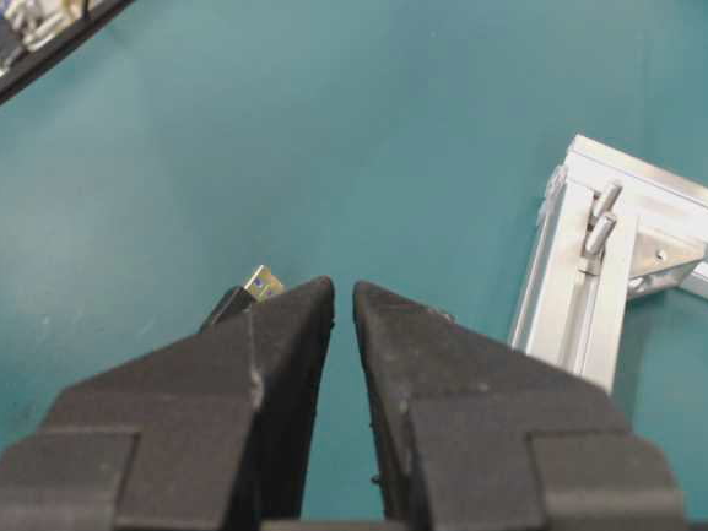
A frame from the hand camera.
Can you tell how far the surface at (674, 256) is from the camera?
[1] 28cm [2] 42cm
[1] 28cm
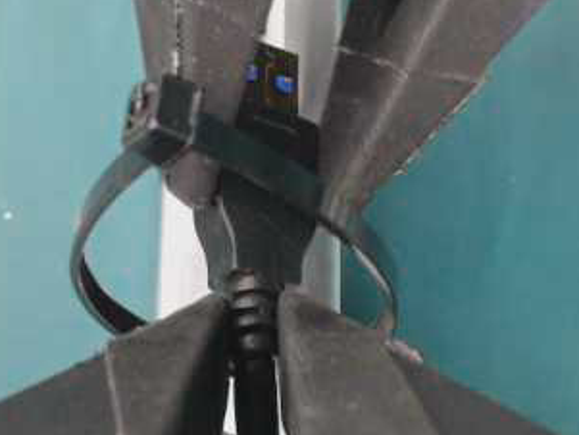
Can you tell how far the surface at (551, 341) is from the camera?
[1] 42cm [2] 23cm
[2] 23cm
